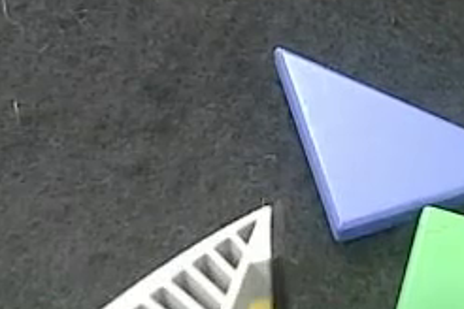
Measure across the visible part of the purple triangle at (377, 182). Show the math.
Real size ≈ 3.2 cm
Edges: (353, 238), (412, 106)
Apparent size = √((412 - 353)² + (238 - 106)²) = 145 px
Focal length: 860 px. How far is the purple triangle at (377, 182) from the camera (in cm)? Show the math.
Depth = focal length · real size / apparent size = 860 · 3.2 / 145 = 19.0 cm
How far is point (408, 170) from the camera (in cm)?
18.0
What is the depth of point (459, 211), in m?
0.183
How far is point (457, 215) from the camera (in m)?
0.172
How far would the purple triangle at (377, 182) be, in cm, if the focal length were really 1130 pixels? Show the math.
Depth = focal length · real size / apparent size = 1130 · 3.2 / 145 = 24.9 cm
